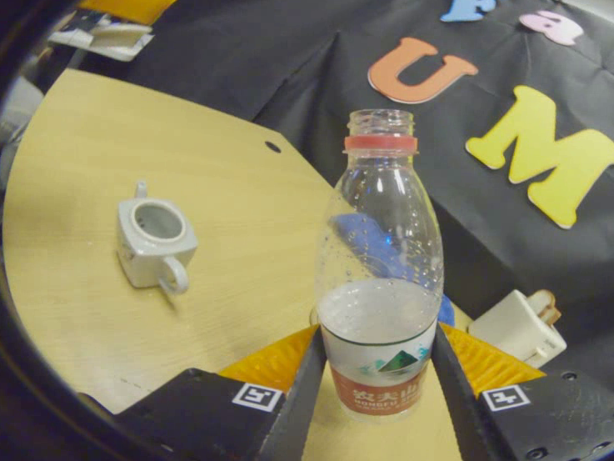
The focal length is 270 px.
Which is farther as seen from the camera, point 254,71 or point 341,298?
point 254,71

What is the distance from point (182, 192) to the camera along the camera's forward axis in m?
0.400

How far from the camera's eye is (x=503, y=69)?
1.617 ft

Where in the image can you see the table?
[89,152]

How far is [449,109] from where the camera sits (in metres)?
0.589

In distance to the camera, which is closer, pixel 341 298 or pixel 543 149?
pixel 341 298

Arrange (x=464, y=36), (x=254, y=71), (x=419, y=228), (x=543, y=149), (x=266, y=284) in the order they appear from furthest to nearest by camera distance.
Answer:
(x=254, y=71)
(x=464, y=36)
(x=543, y=149)
(x=266, y=284)
(x=419, y=228)

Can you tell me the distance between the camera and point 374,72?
0.751m

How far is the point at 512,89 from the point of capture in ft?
1.559

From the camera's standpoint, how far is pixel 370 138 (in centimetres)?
9.6

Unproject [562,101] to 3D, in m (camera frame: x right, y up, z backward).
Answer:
(0.651, 0.393, -0.379)

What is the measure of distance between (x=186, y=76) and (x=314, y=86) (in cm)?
60.4

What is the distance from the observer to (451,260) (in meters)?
0.569

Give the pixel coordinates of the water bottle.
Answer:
(379, 269)

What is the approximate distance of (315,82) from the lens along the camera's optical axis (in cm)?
89.8

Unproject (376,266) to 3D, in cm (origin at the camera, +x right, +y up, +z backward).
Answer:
(2.6, -1.6, -9.8)

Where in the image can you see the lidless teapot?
(153, 235)

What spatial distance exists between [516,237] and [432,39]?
840mm

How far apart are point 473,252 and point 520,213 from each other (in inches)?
6.03

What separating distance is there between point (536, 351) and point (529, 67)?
0.859m
